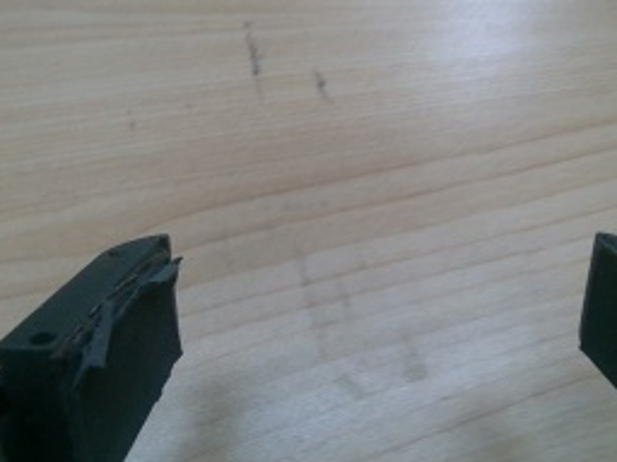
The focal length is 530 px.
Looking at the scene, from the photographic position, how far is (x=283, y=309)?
0.135 metres

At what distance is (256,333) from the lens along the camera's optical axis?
0.132 m

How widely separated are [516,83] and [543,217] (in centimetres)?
5.8

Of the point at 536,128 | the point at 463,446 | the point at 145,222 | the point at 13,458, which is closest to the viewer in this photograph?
the point at 13,458

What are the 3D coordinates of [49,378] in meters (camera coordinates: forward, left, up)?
(0.063, 0.031, -0.018)

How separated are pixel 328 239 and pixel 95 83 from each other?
10.0 centimetres

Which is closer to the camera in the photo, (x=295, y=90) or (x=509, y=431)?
(x=509, y=431)

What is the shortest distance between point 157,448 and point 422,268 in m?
0.080

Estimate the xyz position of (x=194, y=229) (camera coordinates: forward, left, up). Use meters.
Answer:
(0.149, 0.032, 0.000)

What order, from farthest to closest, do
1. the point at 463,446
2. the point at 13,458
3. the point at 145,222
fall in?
the point at 145,222 > the point at 463,446 > the point at 13,458

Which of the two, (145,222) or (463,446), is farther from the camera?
(145,222)

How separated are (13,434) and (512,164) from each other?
0.484 feet

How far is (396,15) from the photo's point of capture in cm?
20.4

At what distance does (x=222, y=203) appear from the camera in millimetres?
154

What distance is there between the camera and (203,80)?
18.2 cm

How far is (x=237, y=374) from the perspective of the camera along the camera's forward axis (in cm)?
12.6

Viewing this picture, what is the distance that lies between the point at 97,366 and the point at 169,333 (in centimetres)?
2.4

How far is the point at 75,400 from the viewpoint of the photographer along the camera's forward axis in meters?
0.065

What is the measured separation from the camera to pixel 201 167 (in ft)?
0.528

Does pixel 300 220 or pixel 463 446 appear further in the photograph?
pixel 300 220

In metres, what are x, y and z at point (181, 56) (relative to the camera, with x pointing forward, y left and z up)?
(0.189, 0.045, 0.063)

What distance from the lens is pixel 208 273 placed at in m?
0.141

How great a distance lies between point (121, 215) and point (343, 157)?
0.068 meters
